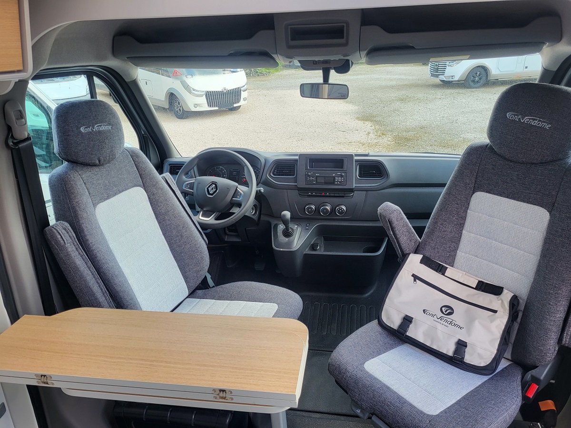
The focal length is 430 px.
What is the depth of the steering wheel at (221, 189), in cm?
198.8
